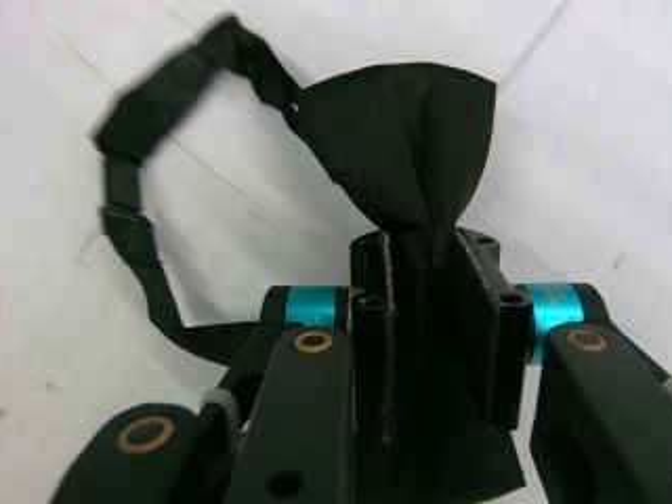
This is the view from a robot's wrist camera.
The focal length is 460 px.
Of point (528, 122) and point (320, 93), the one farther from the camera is point (528, 122).
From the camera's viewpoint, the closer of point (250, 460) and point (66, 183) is point (250, 460).
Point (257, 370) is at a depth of 6.9 cm.
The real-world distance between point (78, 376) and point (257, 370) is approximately 10.0 cm.
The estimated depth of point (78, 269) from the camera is 14.8 cm.
